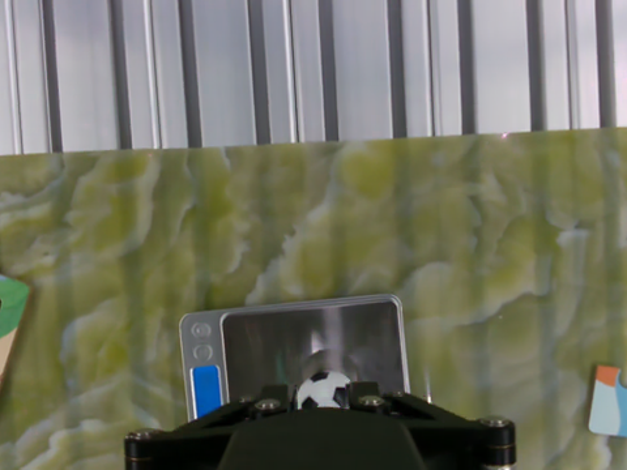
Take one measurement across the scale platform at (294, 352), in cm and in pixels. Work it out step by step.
Real span: about 12.7 cm
Edge pixels: (183, 367), (404, 338)
Span in the image = sqrt((404 - 183)^2 + (367 - 338)^2) = 223 px
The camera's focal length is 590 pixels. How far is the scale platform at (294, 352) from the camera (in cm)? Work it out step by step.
Depth = focal length * real span / span in the image = 590 * 12.7 / 223 = 33.6 cm
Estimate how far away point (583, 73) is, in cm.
34.5
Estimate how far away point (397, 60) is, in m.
0.343
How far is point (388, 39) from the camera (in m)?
0.343
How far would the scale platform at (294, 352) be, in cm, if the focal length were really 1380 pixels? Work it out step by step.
Depth = focal length * real span / span in the image = 1380 * 12.7 / 223 = 78.6 cm
